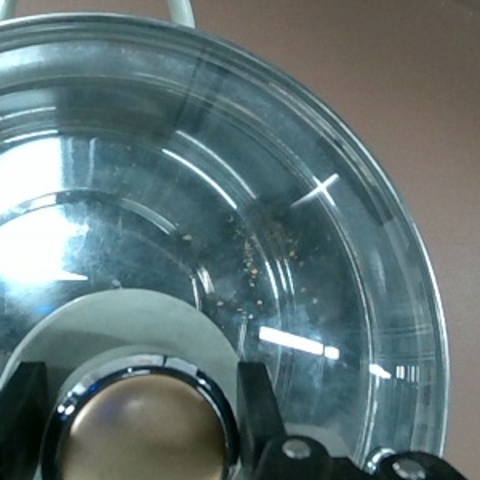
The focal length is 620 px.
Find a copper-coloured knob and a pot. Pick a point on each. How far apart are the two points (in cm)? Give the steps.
Copper-coloured knob: pixel (140, 468), depth ≈ 13.5 cm
Pot: pixel (365, 248), depth ≈ 21.0 cm
Gap in the image plane ≈ 8.1 cm
Depth gap = 21.0 − 13.5 = 7.5 cm
Total distance = √(gap in the image plane² + depth gap²) = √(8.1² + 7.5²) = 11.0 cm
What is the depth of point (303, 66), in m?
0.369
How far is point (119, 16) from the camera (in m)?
0.189
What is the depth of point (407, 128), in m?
0.382
